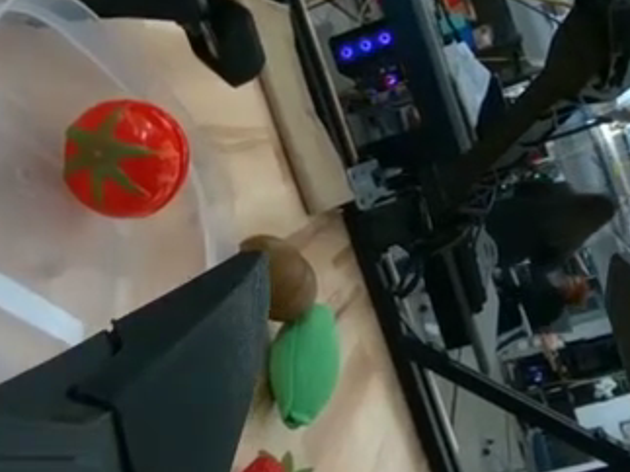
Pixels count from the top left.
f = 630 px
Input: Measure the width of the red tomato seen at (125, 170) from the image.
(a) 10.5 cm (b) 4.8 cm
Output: b
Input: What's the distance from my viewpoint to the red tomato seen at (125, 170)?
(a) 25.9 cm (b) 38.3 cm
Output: a
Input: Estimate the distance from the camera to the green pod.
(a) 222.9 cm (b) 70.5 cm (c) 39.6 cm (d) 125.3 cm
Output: c
